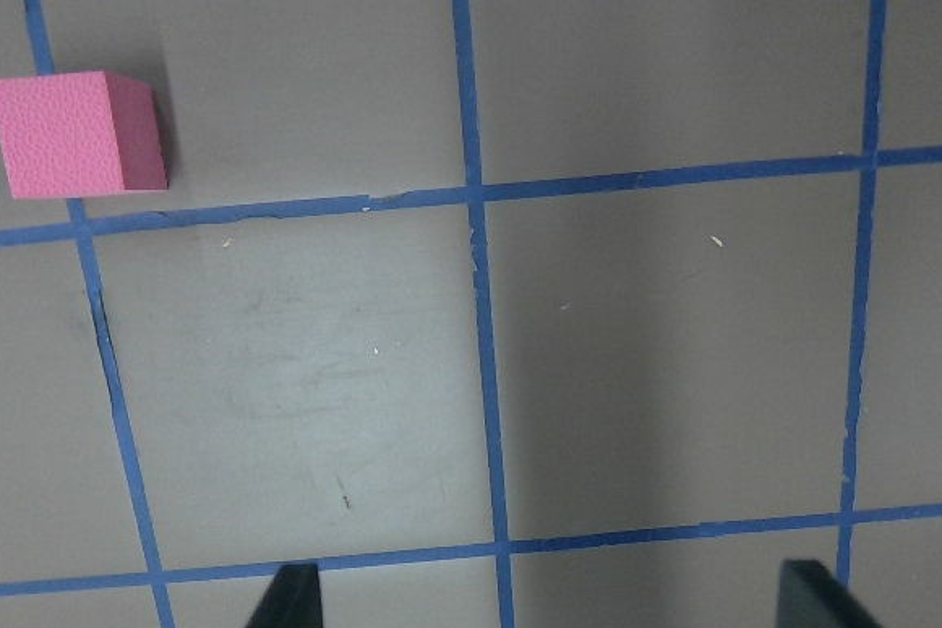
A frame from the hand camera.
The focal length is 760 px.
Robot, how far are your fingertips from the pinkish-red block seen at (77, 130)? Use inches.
14.3

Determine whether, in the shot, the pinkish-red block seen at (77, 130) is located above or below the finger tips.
above

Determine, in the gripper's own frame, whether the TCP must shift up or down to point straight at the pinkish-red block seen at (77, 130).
up

